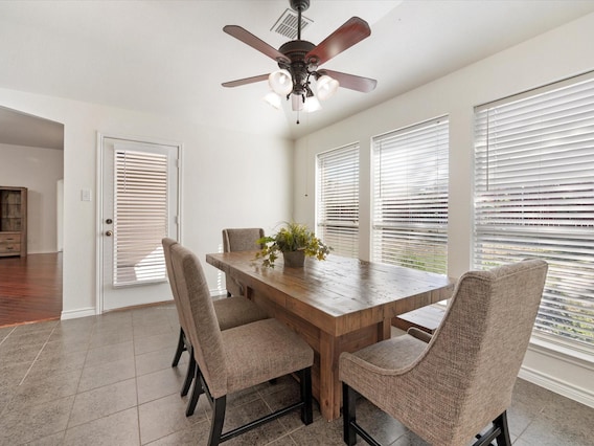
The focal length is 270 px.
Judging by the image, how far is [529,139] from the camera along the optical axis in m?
2.10

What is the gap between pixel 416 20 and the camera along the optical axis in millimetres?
2194

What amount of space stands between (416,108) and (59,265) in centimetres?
735

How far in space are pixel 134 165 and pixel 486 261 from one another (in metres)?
3.96

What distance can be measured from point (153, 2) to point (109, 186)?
206 centimetres

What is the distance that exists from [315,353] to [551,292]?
1.79m

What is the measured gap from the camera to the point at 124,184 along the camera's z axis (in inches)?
132

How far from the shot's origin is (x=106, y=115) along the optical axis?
3246mm

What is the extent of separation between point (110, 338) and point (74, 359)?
0.38 meters

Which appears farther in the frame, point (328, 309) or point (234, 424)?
point (234, 424)

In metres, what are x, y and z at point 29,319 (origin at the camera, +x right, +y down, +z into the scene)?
(-2.94, 1.06, 2.94)

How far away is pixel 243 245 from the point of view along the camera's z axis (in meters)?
3.15

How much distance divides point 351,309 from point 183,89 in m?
3.30

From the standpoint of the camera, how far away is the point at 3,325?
9.15 feet

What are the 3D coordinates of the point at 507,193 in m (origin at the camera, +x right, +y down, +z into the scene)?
(1.69, -0.24, 2.21)

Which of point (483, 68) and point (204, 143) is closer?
point (483, 68)

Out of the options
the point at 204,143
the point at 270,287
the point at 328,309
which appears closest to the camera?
the point at 328,309

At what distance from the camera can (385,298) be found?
1.31m

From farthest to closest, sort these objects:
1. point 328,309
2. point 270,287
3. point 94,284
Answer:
point 94,284 > point 270,287 > point 328,309

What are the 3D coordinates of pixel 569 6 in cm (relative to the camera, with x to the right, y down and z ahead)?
(175, -139, 179)

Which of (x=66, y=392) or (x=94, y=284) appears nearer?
(x=66, y=392)

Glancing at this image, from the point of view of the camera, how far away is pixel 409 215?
298 cm

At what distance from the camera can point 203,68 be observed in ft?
9.88
